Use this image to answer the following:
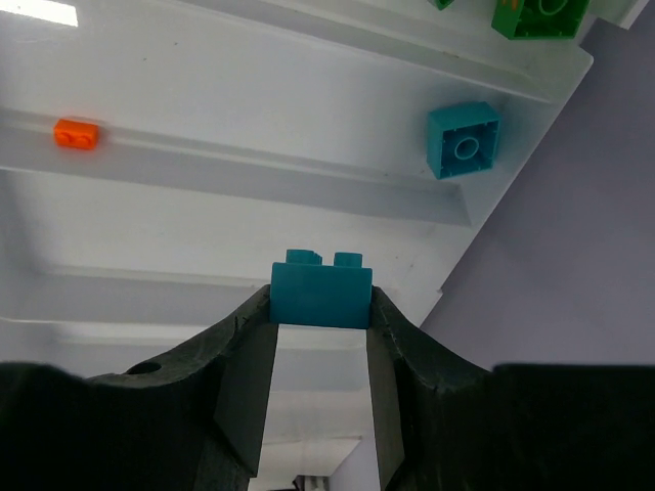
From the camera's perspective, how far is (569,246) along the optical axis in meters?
0.24

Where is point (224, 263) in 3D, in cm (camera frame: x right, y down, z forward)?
(-7.4, 1.3, 26.9)

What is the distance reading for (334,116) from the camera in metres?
0.21

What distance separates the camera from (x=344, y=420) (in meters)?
0.48

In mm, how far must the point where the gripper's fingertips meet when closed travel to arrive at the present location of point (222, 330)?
56

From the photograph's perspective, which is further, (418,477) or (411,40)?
(411,40)

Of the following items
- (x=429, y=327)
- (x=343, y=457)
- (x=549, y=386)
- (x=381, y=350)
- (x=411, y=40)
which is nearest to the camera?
(x=549, y=386)

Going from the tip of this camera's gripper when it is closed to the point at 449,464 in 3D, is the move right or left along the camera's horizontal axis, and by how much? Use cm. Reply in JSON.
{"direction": "right", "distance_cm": 1.9}

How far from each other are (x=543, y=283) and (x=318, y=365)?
7.63 inches

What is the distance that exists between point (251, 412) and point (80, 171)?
0.465ft

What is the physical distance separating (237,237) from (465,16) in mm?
174

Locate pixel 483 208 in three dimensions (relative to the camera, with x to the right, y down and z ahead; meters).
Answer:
(0.087, -0.021, 0.234)

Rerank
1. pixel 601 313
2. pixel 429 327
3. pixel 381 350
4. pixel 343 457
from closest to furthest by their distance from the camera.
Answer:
pixel 381 350
pixel 601 313
pixel 429 327
pixel 343 457

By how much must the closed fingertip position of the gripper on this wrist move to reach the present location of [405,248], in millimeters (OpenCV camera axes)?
(55, -15, 133)

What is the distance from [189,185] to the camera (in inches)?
7.56

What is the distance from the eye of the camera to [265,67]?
0.18 m

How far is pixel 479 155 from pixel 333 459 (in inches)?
19.60

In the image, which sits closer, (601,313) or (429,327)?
(601,313)

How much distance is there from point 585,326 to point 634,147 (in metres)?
0.10

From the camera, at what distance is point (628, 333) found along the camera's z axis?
20.3 centimetres

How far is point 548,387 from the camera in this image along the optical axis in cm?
3.2

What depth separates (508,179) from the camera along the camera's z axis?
0.22m

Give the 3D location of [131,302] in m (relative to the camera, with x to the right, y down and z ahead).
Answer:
(-0.129, 0.037, 0.253)

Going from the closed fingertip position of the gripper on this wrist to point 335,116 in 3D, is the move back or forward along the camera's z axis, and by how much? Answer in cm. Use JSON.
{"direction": "forward", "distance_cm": 5.9}

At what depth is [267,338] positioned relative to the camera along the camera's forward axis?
12.3 cm

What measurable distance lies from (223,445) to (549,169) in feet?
0.83

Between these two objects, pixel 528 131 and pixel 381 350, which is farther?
pixel 528 131
